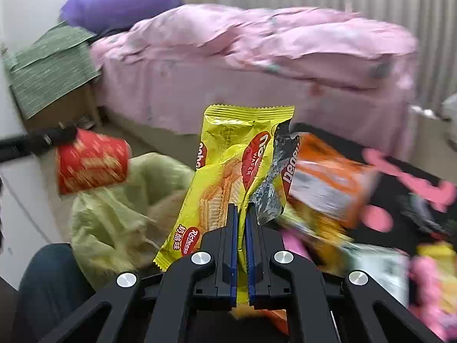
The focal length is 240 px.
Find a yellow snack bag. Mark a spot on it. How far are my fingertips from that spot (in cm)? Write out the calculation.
Where the fingertips would meet: at (242, 217), depth ≈ 12.9 cm
Yellow snack bag: at (238, 138), depth ≈ 15.4 cm
Ahead = object depth - fingertip depth = 15.4 - 12.9 = 2.5 cm
Right of the fingertips ≈ -0.2 cm
Down from the fingertips ≈ -4.5 cm
Distance = √(ahead² + right² + down²) = √(2.5² + (-0.2)² + (-4.5)²) = 5.2 cm
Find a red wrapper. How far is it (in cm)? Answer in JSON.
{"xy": [94, 161], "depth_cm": 22.2}
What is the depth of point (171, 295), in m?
0.059
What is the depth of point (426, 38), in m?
1.391
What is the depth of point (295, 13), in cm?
91.3
